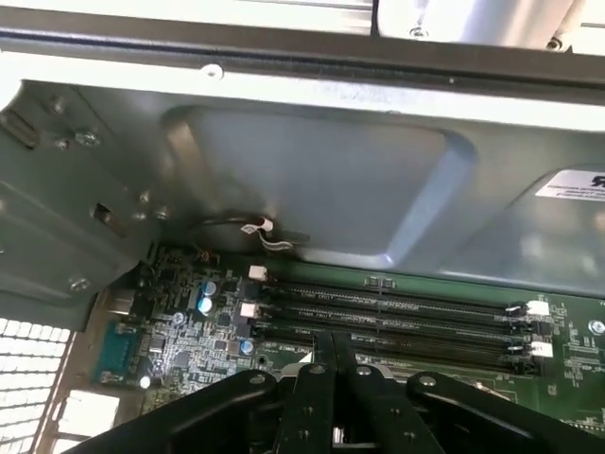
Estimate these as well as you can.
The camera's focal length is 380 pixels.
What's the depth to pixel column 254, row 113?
approximately 10.3 cm
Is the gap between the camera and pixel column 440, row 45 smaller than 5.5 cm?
no
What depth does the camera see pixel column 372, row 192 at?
approximately 13.9 cm
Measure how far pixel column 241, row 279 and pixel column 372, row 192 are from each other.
approximately 10.5 cm
